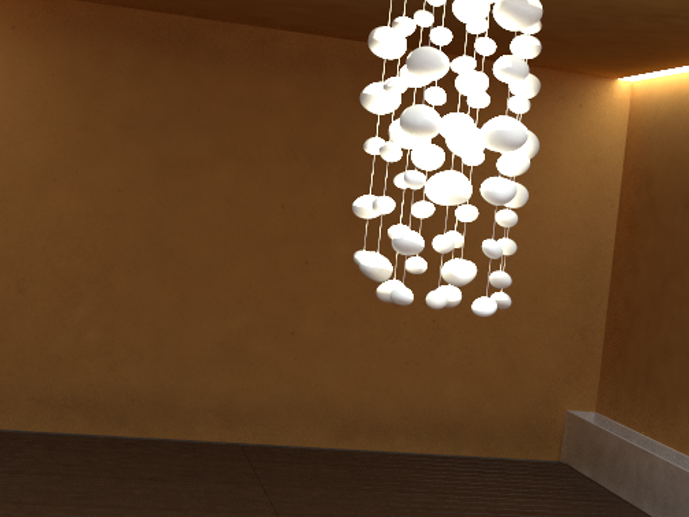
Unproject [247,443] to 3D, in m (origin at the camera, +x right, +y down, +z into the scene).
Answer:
(-0.70, 1.34, 8.92)

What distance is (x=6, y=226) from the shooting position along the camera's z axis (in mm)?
8499

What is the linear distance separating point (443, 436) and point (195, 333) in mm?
2030

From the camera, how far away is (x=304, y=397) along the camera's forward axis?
8.99 metres

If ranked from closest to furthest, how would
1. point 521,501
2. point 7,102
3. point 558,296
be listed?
point 521,501 < point 7,102 < point 558,296

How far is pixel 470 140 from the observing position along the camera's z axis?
173 inches

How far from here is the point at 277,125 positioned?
8809 mm

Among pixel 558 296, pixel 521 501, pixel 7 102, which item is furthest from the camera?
pixel 558 296

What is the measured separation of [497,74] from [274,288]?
5.16 m

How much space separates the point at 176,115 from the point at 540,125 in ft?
8.99

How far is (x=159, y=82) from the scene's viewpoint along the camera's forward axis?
8.63 meters

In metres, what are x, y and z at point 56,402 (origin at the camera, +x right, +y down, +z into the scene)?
(-2.00, 1.00, 8.65)

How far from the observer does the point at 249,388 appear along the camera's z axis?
8902 mm

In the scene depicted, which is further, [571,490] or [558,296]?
[558,296]

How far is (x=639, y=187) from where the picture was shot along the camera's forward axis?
29.6ft

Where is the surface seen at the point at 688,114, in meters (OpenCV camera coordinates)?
(2.41, -1.01, 8.35)

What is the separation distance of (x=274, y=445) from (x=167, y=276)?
1.46 meters

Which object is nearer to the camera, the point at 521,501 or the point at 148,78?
the point at 521,501

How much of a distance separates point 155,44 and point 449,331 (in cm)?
301

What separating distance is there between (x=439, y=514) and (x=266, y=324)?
86.6 inches

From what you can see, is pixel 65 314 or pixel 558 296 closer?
pixel 65 314

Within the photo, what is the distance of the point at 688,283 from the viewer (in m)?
8.14

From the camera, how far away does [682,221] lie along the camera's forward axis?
8296 millimetres
